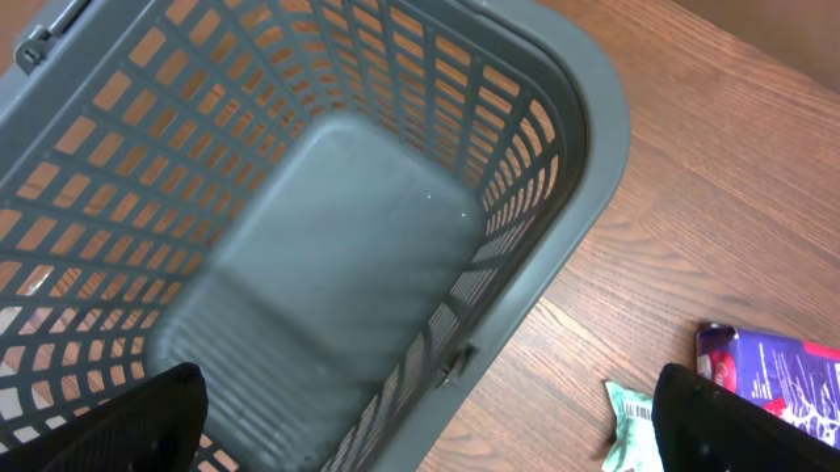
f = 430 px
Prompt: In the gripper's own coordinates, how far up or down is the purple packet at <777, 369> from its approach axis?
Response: It's 20.1 cm down in the gripper's frame.

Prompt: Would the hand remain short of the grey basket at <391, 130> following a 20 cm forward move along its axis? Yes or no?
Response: yes

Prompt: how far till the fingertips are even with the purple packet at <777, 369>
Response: 21.9 cm along the approach axis.

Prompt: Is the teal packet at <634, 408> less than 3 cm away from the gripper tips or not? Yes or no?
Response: no

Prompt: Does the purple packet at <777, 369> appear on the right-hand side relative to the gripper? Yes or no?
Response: yes

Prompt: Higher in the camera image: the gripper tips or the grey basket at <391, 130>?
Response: The grey basket at <391, 130> is higher in the camera image.

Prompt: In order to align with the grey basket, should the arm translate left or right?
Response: From what I can see, left.

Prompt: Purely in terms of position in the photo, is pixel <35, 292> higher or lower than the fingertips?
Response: In the photo, pixel <35, 292> appears higher than the fingertips.

